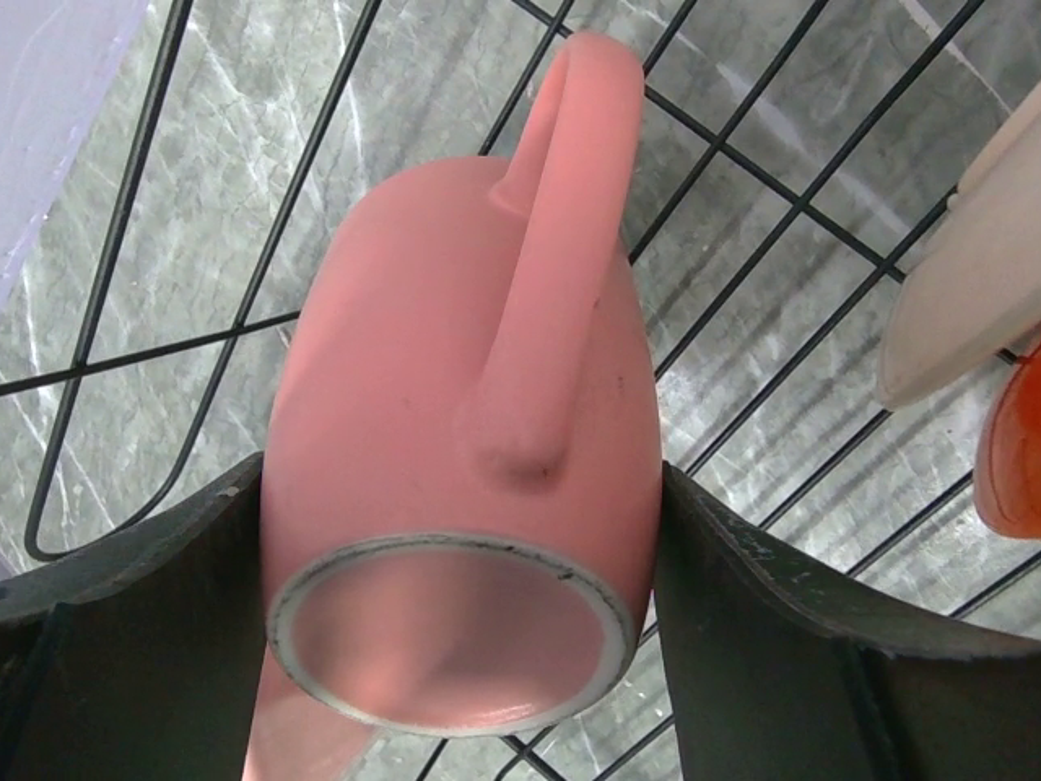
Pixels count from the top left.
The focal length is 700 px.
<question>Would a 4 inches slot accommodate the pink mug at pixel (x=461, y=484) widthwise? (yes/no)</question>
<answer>Yes</answer>
